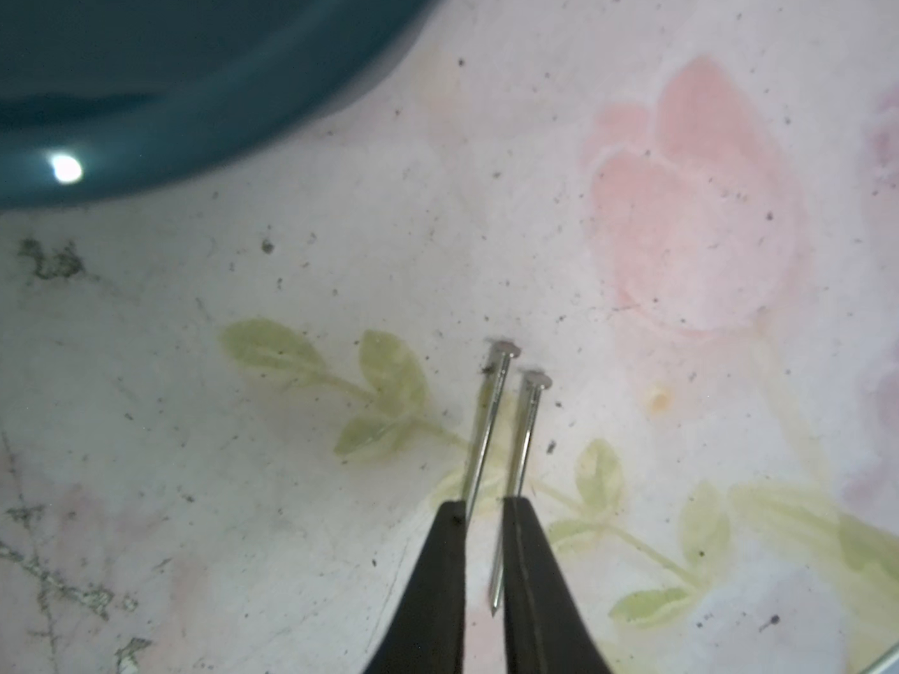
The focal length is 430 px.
How far is the nail located at [537, 382] from the end effector fingertips? Use a full sentence.
Distance from the claw tips to the nail located at [537, 382] is estimated at 3.3 cm.
